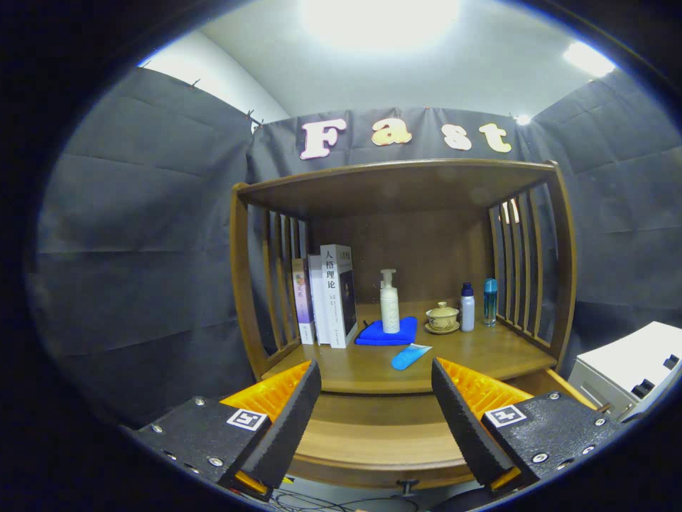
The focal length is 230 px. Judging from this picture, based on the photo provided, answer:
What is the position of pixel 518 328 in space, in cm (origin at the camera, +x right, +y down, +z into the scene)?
(40.0, 19.0, 39.1)

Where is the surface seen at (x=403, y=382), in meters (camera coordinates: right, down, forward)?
(0.094, 0.234, 0.312)

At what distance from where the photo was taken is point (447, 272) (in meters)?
0.600

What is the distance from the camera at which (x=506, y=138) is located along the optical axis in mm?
912

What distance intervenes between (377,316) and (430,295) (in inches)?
6.64

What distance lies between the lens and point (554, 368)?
0.220 metres

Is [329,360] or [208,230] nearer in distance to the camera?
[329,360]

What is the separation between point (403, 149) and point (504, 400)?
3.990ft

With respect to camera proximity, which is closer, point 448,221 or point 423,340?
point 423,340

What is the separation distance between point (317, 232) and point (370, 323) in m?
0.341

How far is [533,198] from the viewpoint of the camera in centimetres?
32.3

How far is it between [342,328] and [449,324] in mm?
256

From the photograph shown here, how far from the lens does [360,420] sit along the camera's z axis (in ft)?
1.075

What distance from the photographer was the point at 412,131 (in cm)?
103.1

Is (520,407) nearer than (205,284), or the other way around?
(520,407)

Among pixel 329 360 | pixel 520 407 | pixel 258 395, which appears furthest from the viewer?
pixel 329 360

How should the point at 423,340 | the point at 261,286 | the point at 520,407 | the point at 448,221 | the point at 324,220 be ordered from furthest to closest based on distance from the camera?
the point at 261,286, the point at 324,220, the point at 448,221, the point at 423,340, the point at 520,407

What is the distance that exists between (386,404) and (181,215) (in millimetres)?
1041

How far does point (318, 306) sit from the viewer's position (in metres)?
0.513

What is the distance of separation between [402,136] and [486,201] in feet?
2.662

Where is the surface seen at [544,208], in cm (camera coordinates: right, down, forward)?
(115.1, -33.8, 93.2)

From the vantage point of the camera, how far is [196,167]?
0.873 metres

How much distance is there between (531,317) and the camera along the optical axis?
1.198 feet
